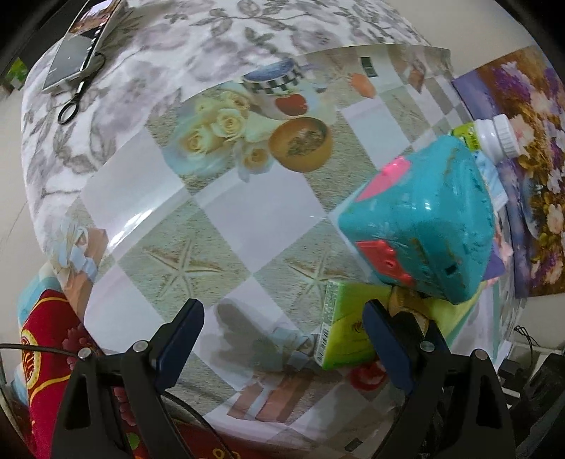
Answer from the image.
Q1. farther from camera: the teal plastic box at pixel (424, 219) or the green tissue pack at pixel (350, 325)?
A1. the green tissue pack

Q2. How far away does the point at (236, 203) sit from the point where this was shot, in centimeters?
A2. 12.4 centimeters

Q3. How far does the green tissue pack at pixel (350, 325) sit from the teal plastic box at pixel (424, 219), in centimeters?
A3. 8.5 centimeters

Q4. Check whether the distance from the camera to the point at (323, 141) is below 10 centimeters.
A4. nope

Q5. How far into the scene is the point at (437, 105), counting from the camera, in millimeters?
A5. 191 millimeters

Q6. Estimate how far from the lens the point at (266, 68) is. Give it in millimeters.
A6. 119 millimeters

